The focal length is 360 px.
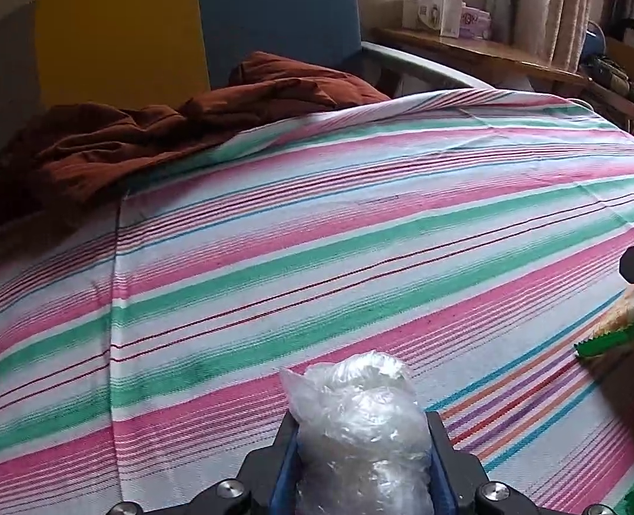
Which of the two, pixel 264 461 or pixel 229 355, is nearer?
pixel 264 461

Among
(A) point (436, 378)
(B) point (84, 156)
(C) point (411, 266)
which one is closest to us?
(A) point (436, 378)

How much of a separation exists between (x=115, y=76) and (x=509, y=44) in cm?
135.8

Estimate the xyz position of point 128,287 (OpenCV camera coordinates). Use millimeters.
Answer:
(-102, 12, 176)

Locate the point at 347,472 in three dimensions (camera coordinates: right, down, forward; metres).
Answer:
(0.007, 0.053, 0.078)

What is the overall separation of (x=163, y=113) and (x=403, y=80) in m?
1.071

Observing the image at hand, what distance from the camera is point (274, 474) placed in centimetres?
7.5

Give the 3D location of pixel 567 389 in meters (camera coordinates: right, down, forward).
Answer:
(0.106, 0.052, 0.119)

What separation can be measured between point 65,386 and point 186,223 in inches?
4.72

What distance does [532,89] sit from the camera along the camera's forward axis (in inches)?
32.11

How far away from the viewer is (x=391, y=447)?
81mm

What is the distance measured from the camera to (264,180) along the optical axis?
24.9 centimetres

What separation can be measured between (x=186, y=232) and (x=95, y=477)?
0.475ft

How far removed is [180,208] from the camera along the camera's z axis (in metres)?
0.230

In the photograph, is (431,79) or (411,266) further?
(431,79)

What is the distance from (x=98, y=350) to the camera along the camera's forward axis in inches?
5.72

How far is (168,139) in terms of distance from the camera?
0.264 m

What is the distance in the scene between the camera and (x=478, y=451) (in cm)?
10.5

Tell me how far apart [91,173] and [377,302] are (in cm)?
20.1

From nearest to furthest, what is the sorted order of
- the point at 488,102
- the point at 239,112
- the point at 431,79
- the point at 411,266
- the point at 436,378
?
the point at 436,378 → the point at 411,266 → the point at 239,112 → the point at 488,102 → the point at 431,79

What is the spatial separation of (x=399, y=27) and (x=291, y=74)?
2.739 ft

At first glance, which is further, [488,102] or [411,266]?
[488,102]

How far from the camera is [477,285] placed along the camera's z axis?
0.550ft
